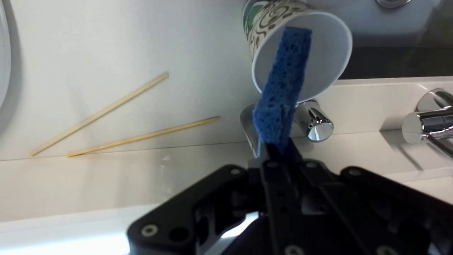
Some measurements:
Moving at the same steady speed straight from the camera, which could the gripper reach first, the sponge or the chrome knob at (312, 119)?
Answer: The sponge.
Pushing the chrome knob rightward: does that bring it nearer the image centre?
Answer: No.
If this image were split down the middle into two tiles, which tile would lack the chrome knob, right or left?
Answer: Left.
